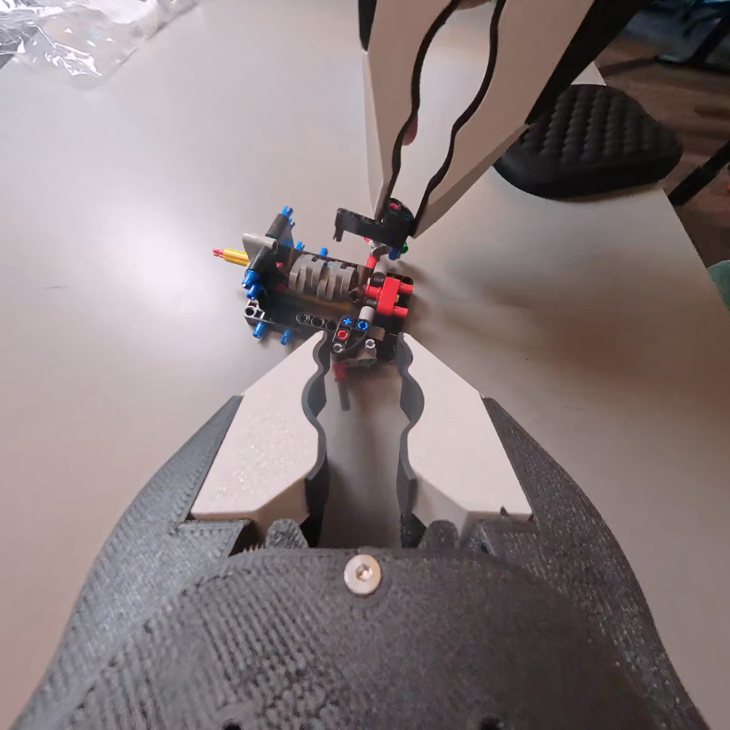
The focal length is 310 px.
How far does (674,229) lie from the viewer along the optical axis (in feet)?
0.826

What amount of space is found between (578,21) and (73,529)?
0.260 metres

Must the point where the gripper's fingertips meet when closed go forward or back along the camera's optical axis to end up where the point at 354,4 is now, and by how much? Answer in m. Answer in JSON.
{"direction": "forward", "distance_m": 0.214}

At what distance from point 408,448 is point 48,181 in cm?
29.6

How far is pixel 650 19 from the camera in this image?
8.252 feet

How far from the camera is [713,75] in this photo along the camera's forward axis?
2203mm

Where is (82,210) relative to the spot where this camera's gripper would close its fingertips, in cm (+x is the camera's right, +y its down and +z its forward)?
(-18.3, -8.6, 4.6)

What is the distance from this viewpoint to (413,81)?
11.7cm

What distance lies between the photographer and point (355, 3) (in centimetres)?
36.9

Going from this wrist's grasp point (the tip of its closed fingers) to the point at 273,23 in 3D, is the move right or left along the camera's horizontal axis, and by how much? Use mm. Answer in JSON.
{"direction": "left", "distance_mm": 98}

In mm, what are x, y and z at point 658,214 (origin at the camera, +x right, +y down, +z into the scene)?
(247, -127, 258)

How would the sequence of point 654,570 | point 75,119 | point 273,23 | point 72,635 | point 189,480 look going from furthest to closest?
1. point 273,23
2. point 75,119
3. point 654,570
4. point 189,480
5. point 72,635

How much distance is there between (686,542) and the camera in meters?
0.150

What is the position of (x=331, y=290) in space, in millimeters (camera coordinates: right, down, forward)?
(-18, -39, 160)

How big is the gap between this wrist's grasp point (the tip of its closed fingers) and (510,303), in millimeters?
112

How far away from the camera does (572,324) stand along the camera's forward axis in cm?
20.1

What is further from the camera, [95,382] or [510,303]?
[510,303]

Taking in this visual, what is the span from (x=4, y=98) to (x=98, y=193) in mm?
136

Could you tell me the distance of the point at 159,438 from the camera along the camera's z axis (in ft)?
0.480

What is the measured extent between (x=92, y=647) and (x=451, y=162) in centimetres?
17.1

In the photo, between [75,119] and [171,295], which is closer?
[171,295]

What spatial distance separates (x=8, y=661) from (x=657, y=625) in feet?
0.846

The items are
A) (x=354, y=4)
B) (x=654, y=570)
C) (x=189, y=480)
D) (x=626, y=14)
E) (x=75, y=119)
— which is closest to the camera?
(x=189, y=480)

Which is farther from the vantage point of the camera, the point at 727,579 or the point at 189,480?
the point at 727,579

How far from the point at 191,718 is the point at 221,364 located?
14.6 cm

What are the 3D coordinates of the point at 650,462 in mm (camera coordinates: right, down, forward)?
(155, 53, 166)

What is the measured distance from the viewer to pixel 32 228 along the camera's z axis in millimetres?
189
